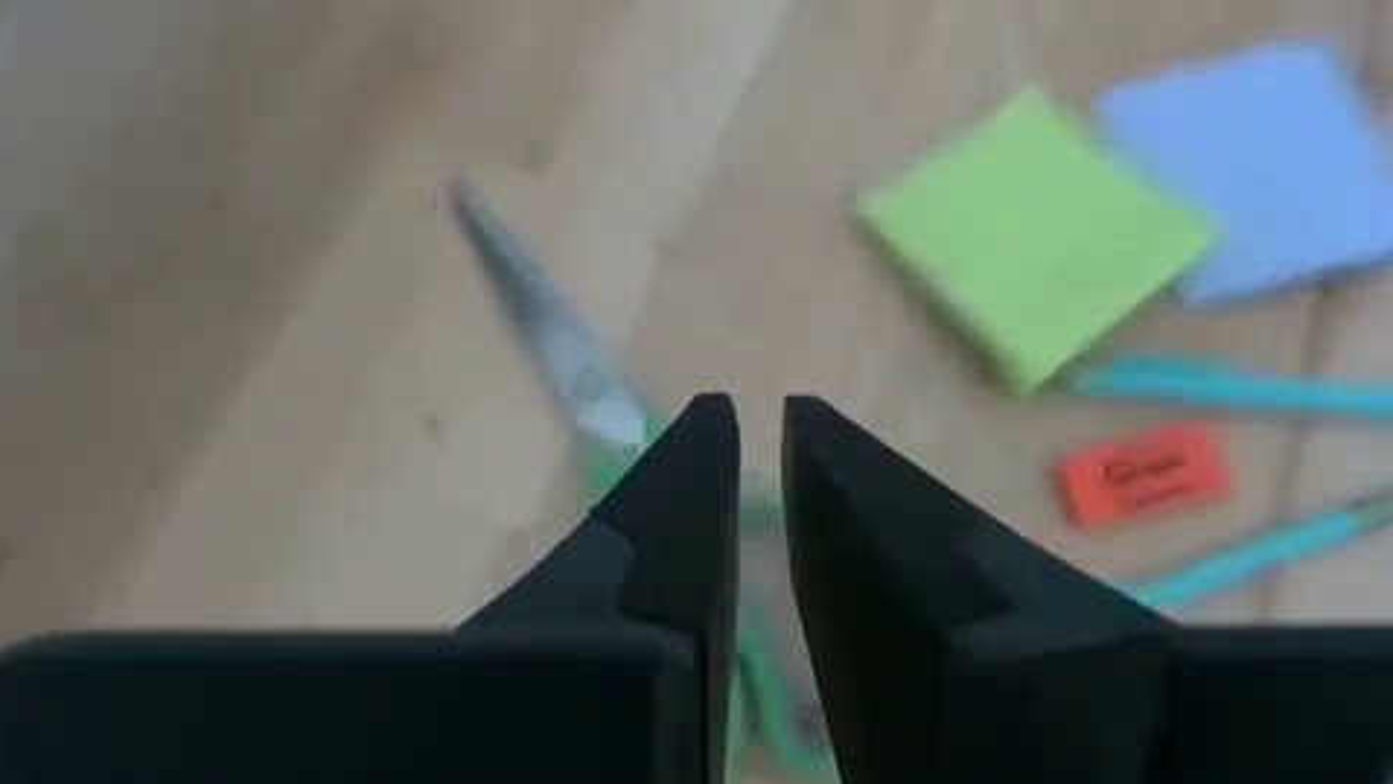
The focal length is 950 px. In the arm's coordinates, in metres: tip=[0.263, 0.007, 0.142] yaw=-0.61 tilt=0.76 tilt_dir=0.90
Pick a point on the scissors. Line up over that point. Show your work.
Scissors: pixel (616, 418)
Going straight down, the gripper lands at: (688, 581)
Gap right in the image ≈ -0.020 m
Gap up in the image ≈ 0.044 m
Image right, in the arm's axes = (cos(yaw), sin(yaw)) = (cos(-0.61), sin(-0.61)) = (0.820, -0.573)
Image up, in the arm's axes = (-sin(yaw), cos(yaw)) = (0.573, 0.820)
Move = gap right · image right + gap up · image up = -0.020 · (0.820, -0.573) + 0.044 · (0.573, 0.820) = (0.009, 0.048) m
New position = tip + move = (0.263, 0.007) + (0.009, 0.048) = (0.272, 0.055) m
Length of the move = √(0.009² + 0.048²) = 0.049 m
Lined up before moving (within 0.02 m)? 0.049 ≥ 0.02, so no
